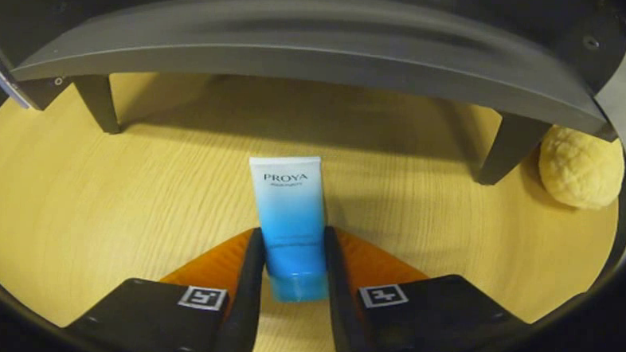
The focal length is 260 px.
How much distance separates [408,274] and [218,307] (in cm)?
7.4

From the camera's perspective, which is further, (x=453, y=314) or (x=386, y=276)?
(x=386, y=276)

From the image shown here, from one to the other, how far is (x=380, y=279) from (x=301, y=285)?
0.048m

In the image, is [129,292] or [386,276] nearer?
[129,292]

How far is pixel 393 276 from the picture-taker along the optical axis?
0.097 m

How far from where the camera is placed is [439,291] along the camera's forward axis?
0.077m

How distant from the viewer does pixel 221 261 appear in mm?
109

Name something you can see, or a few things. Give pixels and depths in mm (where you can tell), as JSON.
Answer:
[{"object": "tube", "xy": [288, 221], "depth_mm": 131}, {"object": "bench", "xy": [309, 29]}]

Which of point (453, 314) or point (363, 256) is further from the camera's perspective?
point (363, 256)

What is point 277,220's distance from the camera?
130 millimetres

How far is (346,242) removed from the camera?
13.2 centimetres

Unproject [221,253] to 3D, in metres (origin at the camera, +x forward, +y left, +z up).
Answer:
(0.116, 0.043, -0.044)

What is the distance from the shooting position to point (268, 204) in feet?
0.421

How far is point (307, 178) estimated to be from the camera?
12.7cm

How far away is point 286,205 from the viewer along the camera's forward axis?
0.129 meters

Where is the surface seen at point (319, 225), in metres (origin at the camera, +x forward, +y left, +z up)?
(0.135, -0.004, -0.030)
